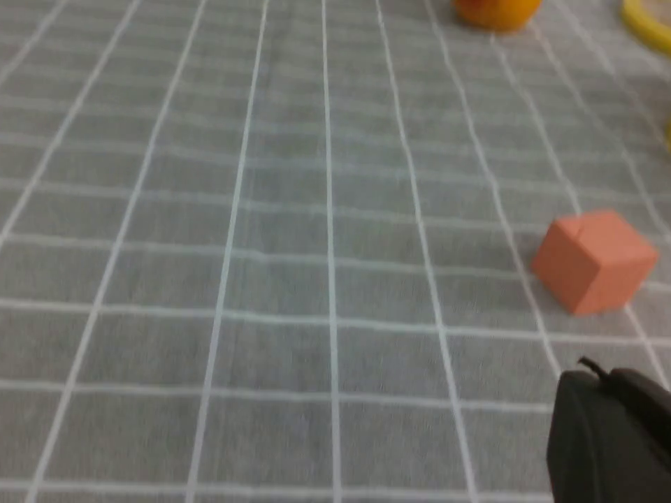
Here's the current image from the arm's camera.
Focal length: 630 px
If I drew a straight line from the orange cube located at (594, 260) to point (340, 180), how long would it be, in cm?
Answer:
13.9 cm
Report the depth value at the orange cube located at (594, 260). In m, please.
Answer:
0.274 m
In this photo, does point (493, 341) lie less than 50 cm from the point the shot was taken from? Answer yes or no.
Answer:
Yes
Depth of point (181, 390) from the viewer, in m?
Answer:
0.231 m
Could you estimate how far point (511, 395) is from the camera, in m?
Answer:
0.253 m
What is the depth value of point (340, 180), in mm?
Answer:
347 mm
